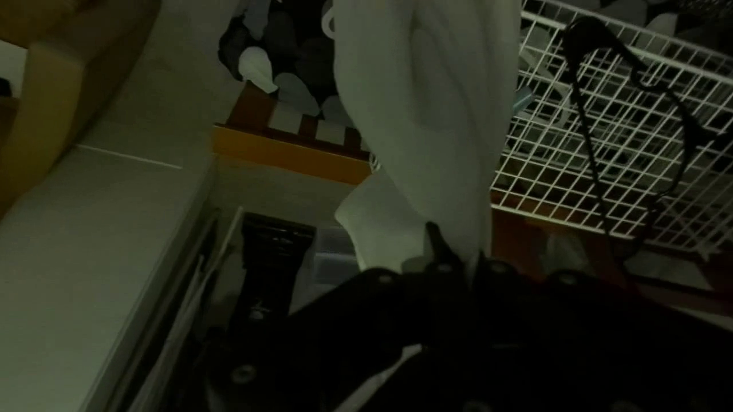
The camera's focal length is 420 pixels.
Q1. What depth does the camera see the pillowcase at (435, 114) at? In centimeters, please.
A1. 15.8

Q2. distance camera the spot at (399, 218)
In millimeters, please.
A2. 172

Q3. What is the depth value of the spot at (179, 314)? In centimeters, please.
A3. 178.7

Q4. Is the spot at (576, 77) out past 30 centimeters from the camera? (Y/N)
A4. Y

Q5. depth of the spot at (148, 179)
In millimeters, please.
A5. 1626

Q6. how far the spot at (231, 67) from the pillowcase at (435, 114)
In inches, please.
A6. 37.0

